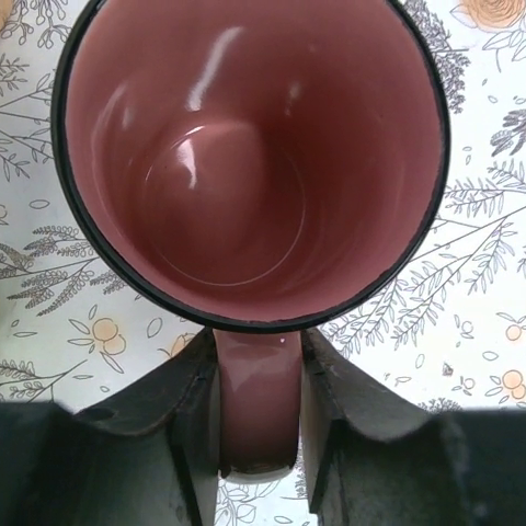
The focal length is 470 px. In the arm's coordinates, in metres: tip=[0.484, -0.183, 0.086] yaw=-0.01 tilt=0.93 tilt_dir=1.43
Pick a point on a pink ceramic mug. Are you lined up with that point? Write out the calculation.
Pink ceramic mug: at (251, 137)
Spot straight below the gripper: (261, 327)
Error right in the picture ≈ -0.004 m
Error up in the picture ≈ 0.061 m
Picture right, in the arm's axes = (cos(yaw), sin(yaw)) = (cos(-0.01), sin(-0.01)) = (1.000, -0.010)
Picture up, in the arm's axes = (-sin(yaw), cos(yaw)) = (0.010, 1.000)
Move = error right × picture right + error up × picture up = -0.004 × (1.000, -0.010) + 0.061 × (0.010, 1.000) = (-0.003, 0.061) m
New position = tip + move = (0.484, -0.183) + (-0.003, 0.061) = (0.481, -0.122) m
Length of the move = √((-0.003)² + 0.061²) = 0.061 m
Lined up (within 0.02 m)? 0.061 ≥ 0.02, so no
